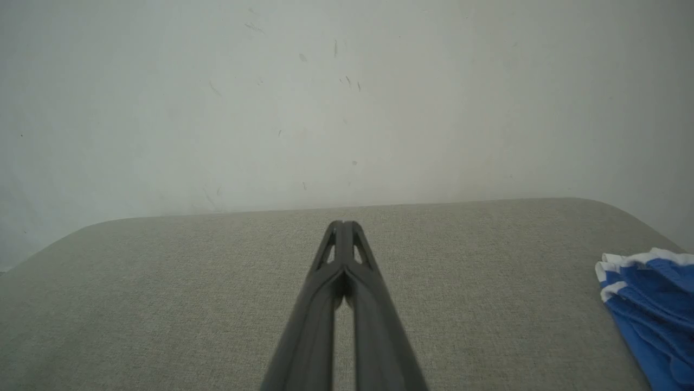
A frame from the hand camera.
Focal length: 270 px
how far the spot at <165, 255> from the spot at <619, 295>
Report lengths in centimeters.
53.4 cm

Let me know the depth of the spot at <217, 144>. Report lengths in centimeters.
60.6 cm

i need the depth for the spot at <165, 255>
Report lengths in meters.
0.391 m

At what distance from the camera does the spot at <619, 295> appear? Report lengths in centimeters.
22.4 cm

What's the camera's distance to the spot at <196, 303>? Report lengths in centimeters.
29.1 cm

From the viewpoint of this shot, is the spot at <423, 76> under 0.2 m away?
Nope

